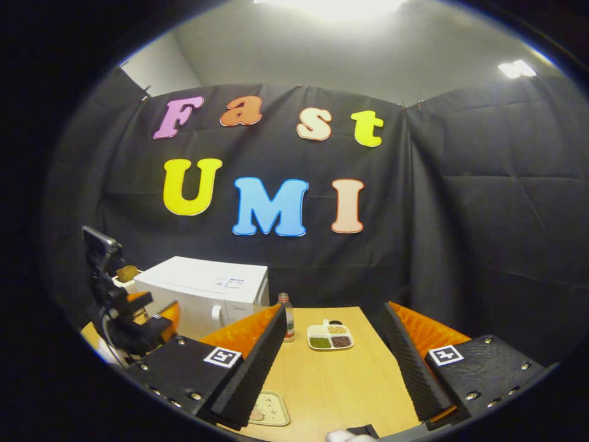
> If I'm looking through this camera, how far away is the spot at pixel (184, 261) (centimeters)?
It's roughly 70.3 cm from the lens.
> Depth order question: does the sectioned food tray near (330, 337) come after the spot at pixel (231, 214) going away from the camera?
no
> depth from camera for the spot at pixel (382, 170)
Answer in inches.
About 37.6 in.
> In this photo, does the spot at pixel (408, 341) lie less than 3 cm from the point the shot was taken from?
no
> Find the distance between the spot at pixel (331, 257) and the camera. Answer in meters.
The spot at pixel (331, 257) sits about 0.941 m away.
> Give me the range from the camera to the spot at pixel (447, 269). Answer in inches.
Looks like 25.9 in.
